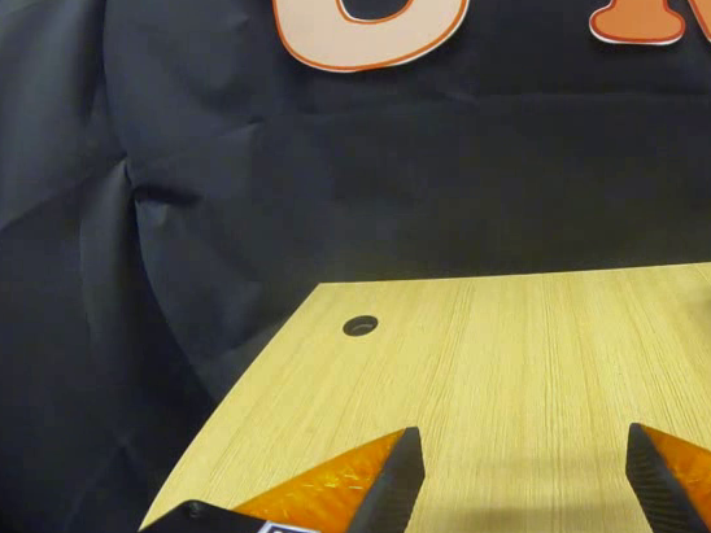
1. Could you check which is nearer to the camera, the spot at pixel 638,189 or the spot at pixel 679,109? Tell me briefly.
It's the spot at pixel 679,109.
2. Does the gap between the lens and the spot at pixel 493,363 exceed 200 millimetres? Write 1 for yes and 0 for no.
1
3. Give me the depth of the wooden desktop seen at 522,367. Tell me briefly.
Around 446 millimetres.
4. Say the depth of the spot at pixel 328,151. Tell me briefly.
It's roughly 552 millimetres from the lens.
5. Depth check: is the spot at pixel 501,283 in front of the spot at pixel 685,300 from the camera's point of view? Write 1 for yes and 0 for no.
0
